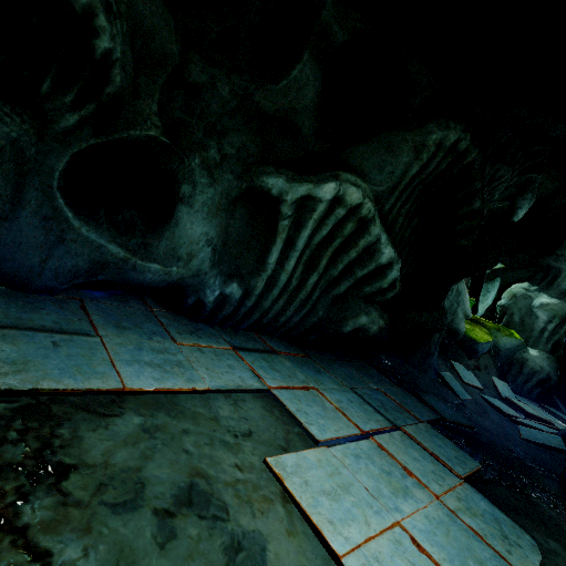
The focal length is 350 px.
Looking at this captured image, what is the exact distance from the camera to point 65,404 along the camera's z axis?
238 centimetres

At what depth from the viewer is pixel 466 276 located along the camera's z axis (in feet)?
20.5

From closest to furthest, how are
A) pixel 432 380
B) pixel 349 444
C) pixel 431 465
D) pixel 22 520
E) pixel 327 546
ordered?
pixel 22 520, pixel 327 546, pixel 349 444, pixel 431 465, pixel 432 380

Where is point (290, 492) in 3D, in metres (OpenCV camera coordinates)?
(0.05, 1.46, 2.54)

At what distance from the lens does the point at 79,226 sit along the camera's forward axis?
3435 mm

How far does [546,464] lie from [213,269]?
698cm

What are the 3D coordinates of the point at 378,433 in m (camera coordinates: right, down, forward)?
(1.10, 1.73, 4.17)

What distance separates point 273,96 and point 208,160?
121cm

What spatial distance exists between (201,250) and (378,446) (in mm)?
2891

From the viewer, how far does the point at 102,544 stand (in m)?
1.70

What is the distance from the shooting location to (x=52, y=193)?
3306 mm

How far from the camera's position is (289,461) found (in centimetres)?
286

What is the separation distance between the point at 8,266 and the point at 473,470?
17.6 ft

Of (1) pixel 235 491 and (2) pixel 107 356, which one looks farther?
(2) pixel 107 356

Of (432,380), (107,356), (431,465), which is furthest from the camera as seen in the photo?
(432,380)

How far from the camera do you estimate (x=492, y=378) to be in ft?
35.0

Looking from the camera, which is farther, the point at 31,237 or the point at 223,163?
the point at 223,163

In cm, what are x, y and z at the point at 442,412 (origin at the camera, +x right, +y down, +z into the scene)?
(263, 213, 596)

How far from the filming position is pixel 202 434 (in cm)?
273

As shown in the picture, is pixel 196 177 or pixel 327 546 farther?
pixel 196 177

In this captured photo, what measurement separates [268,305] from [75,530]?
10.9 ft

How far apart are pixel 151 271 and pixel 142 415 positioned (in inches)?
64.4

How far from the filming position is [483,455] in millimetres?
5063
